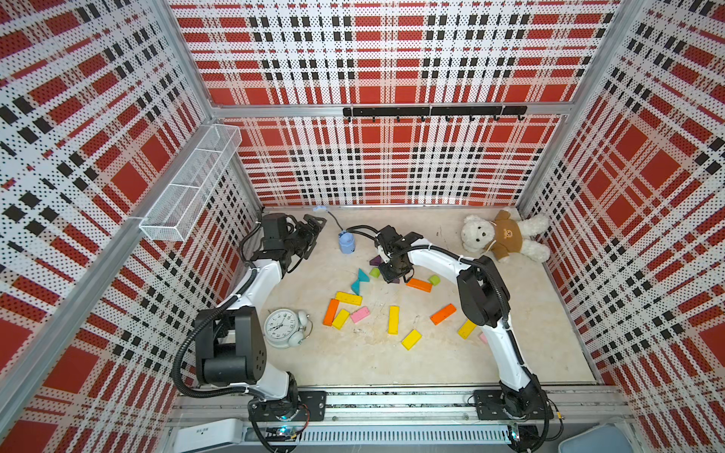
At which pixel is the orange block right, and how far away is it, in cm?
(439, 316), 90.8 cm
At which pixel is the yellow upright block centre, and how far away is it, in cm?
(394, 328), 88.2 cm
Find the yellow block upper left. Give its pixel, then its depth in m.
(354, 299), 0.942 m
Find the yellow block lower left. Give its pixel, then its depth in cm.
(343, 316), 90.9 cm
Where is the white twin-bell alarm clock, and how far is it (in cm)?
(286, 329), 84.7 cm
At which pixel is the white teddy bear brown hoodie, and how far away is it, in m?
(479, 235), 1.029 m
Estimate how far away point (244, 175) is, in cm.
111.0
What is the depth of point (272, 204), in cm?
126.2
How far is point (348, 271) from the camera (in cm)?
103.4
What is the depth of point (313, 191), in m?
1.23
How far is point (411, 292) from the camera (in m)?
0.98
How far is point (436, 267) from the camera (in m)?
0.66
